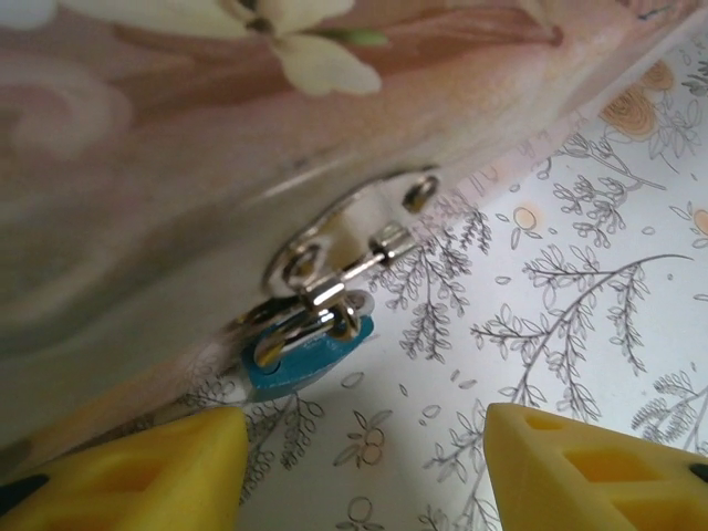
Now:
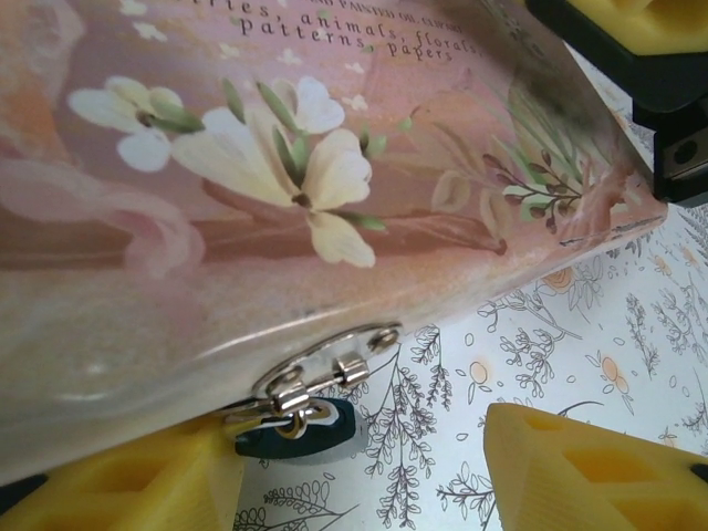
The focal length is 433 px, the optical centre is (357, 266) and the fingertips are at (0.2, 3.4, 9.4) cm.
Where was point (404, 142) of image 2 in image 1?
out of view
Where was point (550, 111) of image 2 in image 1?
out of view
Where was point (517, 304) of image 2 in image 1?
[577, 151]
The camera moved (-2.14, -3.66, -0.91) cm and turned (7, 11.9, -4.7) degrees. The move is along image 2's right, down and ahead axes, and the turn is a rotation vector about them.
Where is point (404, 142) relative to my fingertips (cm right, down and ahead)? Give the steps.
Match in image 1: out of view, so can't triangulate
Depth ≈ 7.7 cm
Right of the camera = (x - centre x) × depth / focal length = (404 - 357) × 7.7 / 433 = 0.8 cm
Down from the camera = (y - centre y) × depth / focal length = (142 - 266) × 7.7 / 433 = -2.2 cm
From the fingertips = (right, down, depth) - fingertips = (0.8, -2.2, 7.7) - (0.2, 3.4, 9.4) = (0.6, -5.6, -1.7) cm
Between the fingers? no
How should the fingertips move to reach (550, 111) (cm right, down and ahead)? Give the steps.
Match in image 1: out of view, so can't triangulate
Depth ≈ 10.7 cm
Right of the camera = (x - centre x) × depth / focal length = (550 - 357) × 10.7 / 433 = 4.8 cm
Down from the camera = (y - centre y) × depth / focal length = (111 - 266) × 10.7 / 433 = -3.8 cm
From the fingertips = (right, down, depth) - fingertips = (4.8, -3.8, 10.7) - (0.2, 3.4, 9.4) = (4.6, -7.2, 1.3) cm
Between the fingers? no
